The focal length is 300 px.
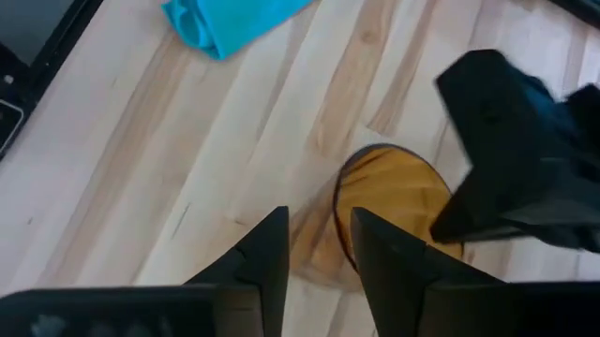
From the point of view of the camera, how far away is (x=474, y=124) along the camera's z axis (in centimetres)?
9.4

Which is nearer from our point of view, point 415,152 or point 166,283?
point 166,283

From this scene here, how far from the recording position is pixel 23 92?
0.249m

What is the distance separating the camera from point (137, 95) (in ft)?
0.922

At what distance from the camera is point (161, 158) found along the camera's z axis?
0.278 metres

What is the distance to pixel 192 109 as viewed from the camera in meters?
0.291

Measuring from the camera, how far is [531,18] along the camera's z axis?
0.399 metres

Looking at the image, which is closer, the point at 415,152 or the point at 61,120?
the point at 61,120

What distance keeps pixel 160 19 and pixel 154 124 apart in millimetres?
108

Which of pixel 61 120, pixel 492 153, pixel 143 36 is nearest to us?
pixel 492 153

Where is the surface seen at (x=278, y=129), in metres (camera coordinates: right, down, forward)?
(-0.020, -0.041, 0.307)

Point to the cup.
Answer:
(389, 200)

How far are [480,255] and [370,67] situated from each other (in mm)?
242

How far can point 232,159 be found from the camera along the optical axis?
0.961 feet

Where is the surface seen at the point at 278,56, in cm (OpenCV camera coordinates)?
(-2.1, -12.0, 31.9)

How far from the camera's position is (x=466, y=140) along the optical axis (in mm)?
95

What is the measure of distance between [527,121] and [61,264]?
320 millimetres

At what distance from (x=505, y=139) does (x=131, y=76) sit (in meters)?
0.302
